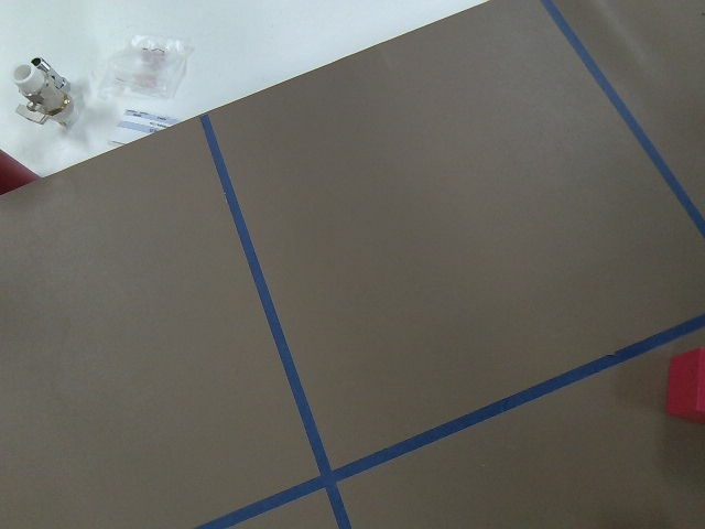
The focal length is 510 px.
> Estimate the camera's range to the surface at (x=194, y=485). (Unit: inches) Answer in a sentence.
The camera is 17.7 inches from the surface at (x=194, y=485).
> Guess how far the surface at (x=573, y=189) is from the lens. (Unit: inches) Tell me briefly.
Looks like 19.5 inches.
> Is the surface at (x=249, y=355) nearer than 10 inches to the camera or not? True or false?
false
> From this vantage point, how far off is the surface at (x=79, y=56) in inches? Tell me briefly.
28.6 inches, roughly.
> How much distance separates the camera from the surface at (x=202, y=45) in inches? Tell me briefly.
Estimated at 27.9 inches.
> How far from the camera would you say the surface at (x=573, y=119) is in inches? Tell me briefly.
Roughly 20.4 inches.
> What's the camera depth reading for the surface at (x=339, y=40) in inches? Tell me briefly.
Depth: 26.9 inches.
> Please determine how far apart the surface at (x=249, y=355) and the surface at (x=339, y=40) are. (Unit: inches) Tell me briefly.
Around 17.4 inches.
